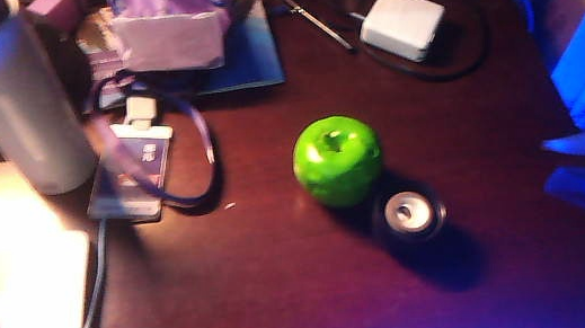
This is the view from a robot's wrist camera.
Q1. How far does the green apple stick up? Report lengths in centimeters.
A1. 7.0cm

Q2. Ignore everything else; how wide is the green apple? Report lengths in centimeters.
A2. 7.6cm

